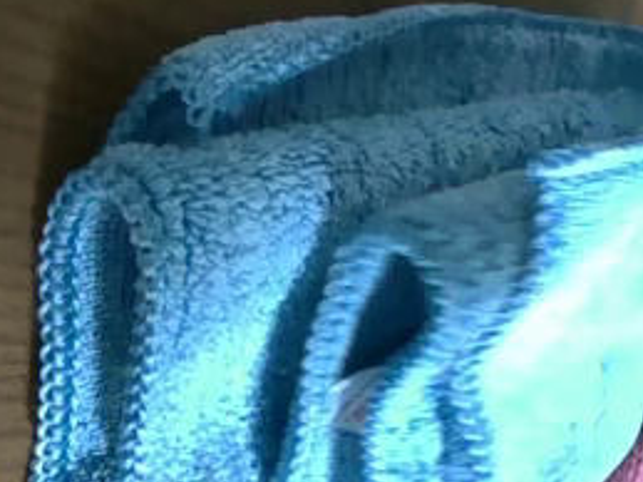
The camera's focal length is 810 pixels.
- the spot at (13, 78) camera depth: 10 cm.
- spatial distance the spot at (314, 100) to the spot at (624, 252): 6 cm.
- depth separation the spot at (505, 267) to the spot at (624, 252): 2 cm.
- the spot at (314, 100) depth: 12 cm.
